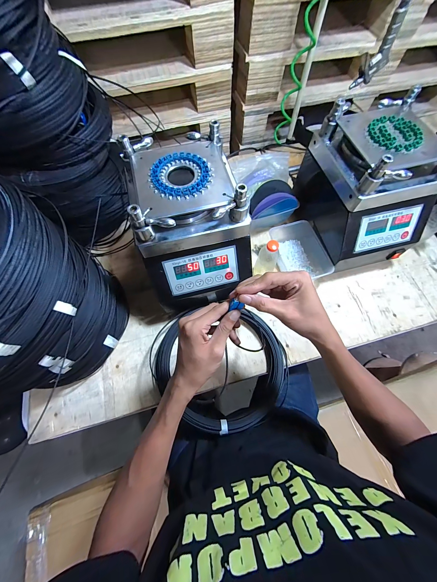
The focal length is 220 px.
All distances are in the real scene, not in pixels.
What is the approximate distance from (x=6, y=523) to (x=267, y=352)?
161.3 centimetres

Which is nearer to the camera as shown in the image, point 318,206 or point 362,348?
point 318,206

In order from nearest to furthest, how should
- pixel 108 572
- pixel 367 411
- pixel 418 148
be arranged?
pixel 108 572, pixel 367 411, pixel 418 148

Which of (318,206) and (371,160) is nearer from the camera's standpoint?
(371,160)

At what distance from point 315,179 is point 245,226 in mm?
310

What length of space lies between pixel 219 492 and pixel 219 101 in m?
1.05

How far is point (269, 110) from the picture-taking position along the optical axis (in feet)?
2.71

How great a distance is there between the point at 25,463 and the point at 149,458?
1453 millimetres

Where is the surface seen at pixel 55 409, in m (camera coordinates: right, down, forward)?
(-0.370, 0.270, 0.494)

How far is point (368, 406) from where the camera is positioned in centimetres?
31.9

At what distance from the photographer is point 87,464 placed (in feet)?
3.62

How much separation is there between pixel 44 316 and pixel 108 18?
0.77 m

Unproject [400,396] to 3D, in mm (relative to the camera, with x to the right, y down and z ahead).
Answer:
(517, 299, 617)

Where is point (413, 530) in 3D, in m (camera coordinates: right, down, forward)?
(0.173, 0.213, 0.192)

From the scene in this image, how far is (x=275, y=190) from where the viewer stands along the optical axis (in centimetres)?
61.0

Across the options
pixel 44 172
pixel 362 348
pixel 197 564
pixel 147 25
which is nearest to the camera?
pixel 197 564

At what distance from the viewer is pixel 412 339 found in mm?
1349

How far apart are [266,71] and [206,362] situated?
3.059 ft

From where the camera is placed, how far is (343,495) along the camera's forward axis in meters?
0.25

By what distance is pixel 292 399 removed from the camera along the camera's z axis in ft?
1.80

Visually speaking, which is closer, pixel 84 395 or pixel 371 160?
pixel 371 160

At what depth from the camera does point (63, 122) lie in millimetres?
454

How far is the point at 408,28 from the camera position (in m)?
0.75
